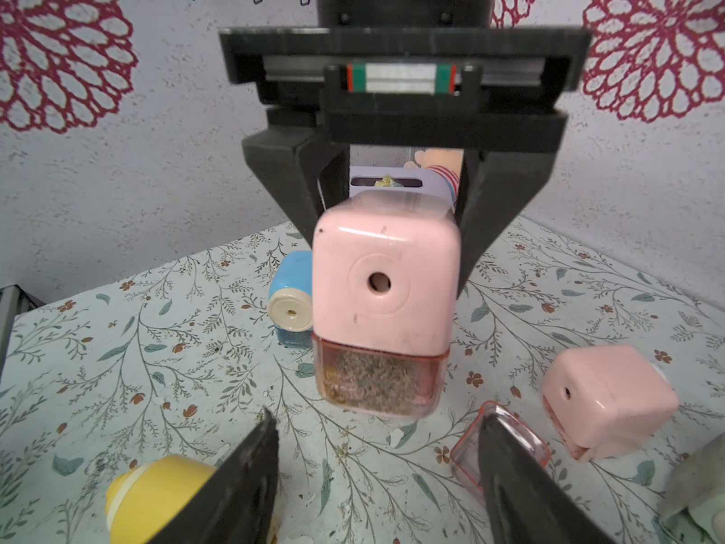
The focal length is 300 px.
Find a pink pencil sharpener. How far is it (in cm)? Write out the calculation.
Location: (611, 399)
Edge pixels: (580, 348), (637, 448)
Apparent span = √((637 − 580)² + (448 − 348)²) = 115 px
Real span ≈ 8.5 cm
Depth = focal length × real span / apparent span = 300 × 8.5 / 115 = 22.2 cm
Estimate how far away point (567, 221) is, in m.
0.54
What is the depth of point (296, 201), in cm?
11.2
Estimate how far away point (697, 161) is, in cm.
39.3
